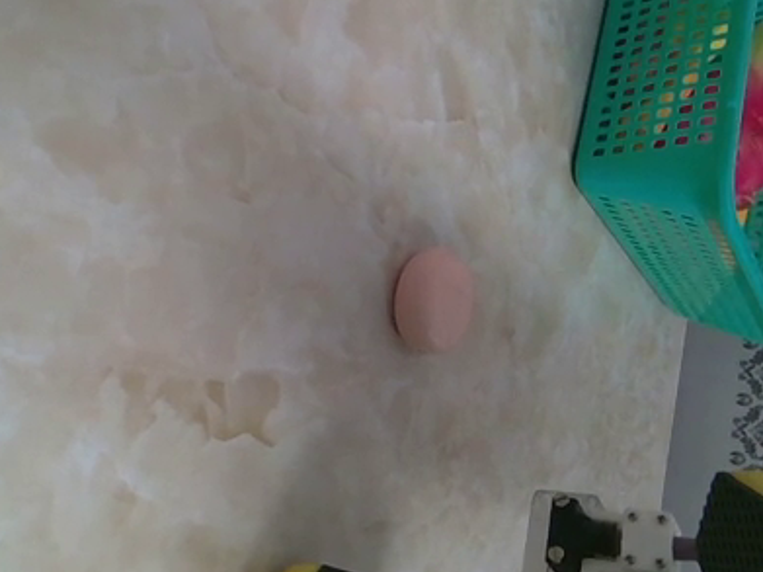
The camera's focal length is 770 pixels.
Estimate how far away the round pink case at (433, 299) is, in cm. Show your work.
True size ≈ 4.9 cm
Edges: (433, 246), (433, 352)
Size in pixels = 352 - 246 = 106 px
Depth = focal length · true size / size in pixels = 770 · 4.9 / 106 = 35.6 cm
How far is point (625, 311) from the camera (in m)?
0.61
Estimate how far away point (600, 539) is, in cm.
25.7
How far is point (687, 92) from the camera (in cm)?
46.6
